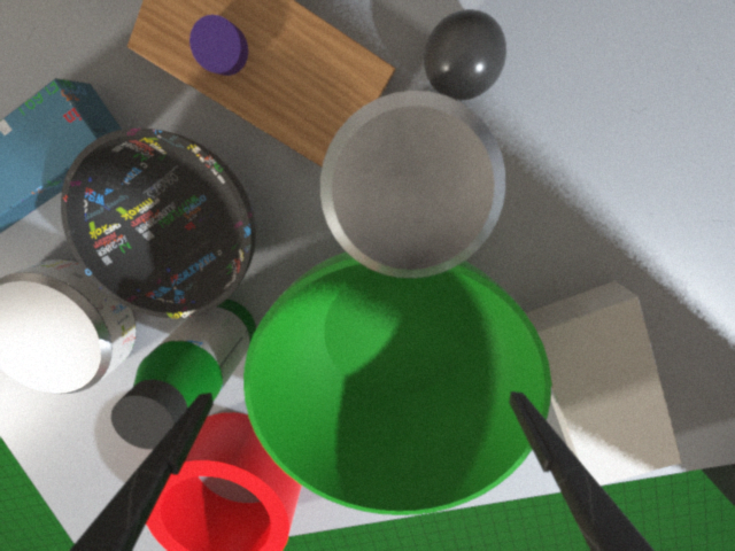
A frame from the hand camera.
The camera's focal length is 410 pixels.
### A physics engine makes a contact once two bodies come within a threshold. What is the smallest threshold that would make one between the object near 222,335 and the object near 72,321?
1.5 in.

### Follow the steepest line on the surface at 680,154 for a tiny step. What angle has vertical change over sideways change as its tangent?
0 degrees.

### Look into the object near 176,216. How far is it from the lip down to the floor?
1.5 in.

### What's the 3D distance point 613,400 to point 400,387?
5.2 in.

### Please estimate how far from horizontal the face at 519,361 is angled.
75 degrees.

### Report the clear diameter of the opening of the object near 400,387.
5.8 in.

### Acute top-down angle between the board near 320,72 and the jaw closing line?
31 degrees.

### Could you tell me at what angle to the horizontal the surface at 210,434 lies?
90 degrees.

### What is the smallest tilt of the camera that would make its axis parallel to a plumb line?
20 degrees.

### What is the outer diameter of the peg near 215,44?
1.0 in.

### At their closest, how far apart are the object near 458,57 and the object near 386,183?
0.5 in.

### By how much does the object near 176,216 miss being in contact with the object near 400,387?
1.0 in.

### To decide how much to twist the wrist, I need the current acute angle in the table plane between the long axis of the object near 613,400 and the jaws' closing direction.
66 degrees.

